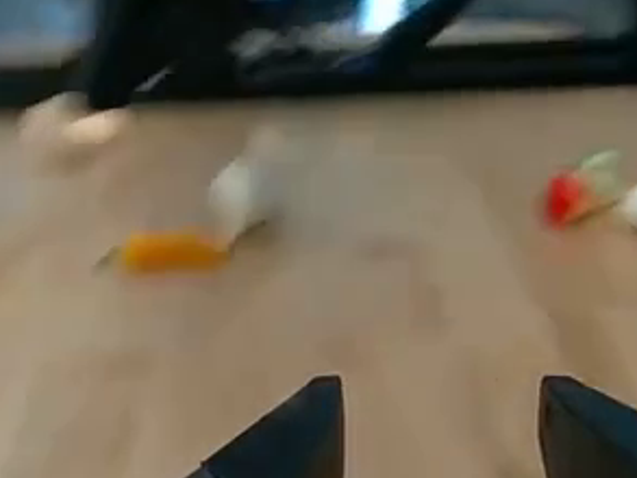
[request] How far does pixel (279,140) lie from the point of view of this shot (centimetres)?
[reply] 51.1 centimetres.
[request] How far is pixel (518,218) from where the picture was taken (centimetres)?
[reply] 41.3 centimetres.
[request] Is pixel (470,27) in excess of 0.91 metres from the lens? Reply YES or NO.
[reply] NO.
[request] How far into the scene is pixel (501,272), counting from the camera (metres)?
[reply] 0.368 metres.
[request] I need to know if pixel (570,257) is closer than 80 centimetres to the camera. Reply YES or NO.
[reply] YES.
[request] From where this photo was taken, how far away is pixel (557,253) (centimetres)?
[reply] 38.0 centimetres.
